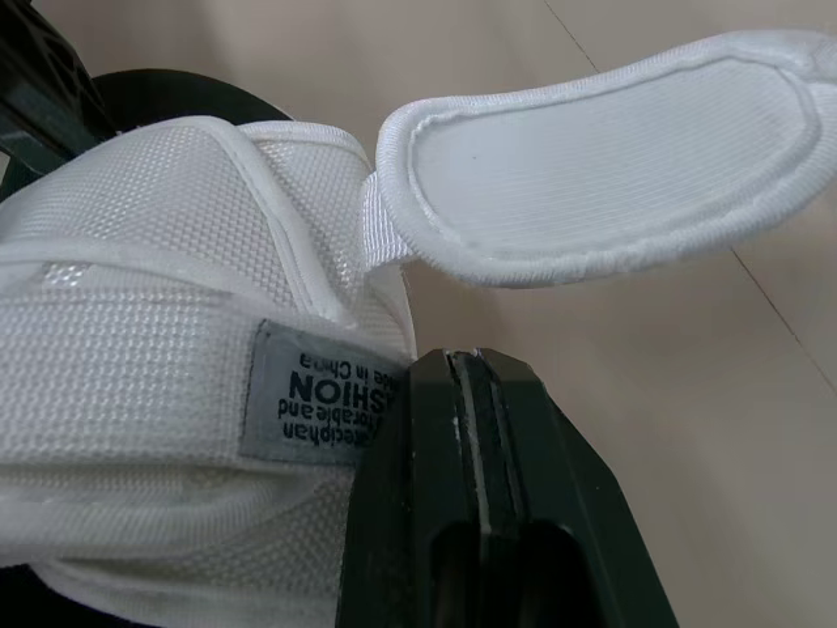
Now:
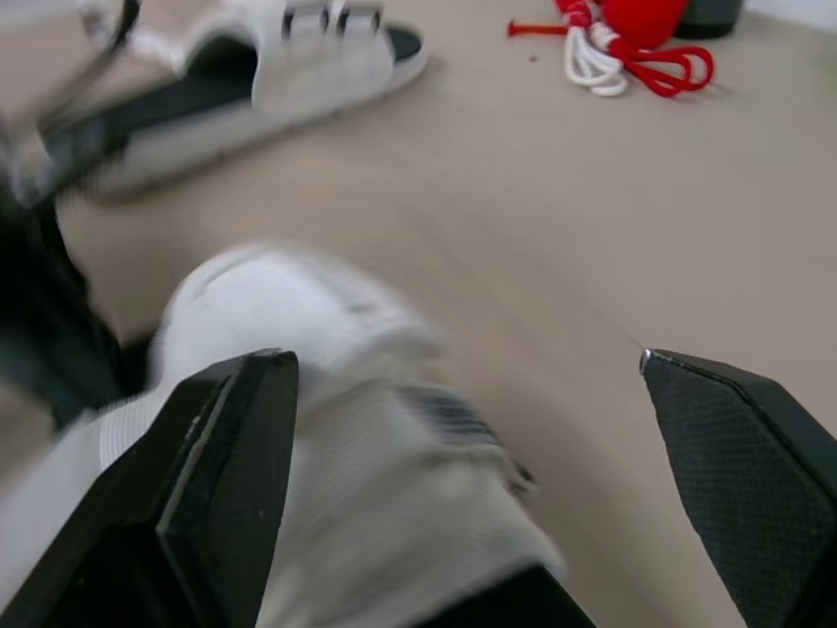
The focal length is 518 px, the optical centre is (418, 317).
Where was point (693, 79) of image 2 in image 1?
out of view
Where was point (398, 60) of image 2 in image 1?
out of view
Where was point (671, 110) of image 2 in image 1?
out of view
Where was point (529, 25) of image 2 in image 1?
out of view
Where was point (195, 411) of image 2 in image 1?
on the gripper
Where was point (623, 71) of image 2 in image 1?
out of view
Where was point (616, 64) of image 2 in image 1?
out of view
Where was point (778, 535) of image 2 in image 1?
on the gripper
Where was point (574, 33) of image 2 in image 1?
out of view
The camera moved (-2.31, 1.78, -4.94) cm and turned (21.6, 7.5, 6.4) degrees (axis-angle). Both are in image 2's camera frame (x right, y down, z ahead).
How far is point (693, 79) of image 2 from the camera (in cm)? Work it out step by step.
Same point in image 1: out of view, so can't triangulate
Depth ~ 38.7 cm
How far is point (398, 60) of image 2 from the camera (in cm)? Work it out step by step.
Same point in image 1: out of view, so can't triangulate
Depth ~ 38.0 cm
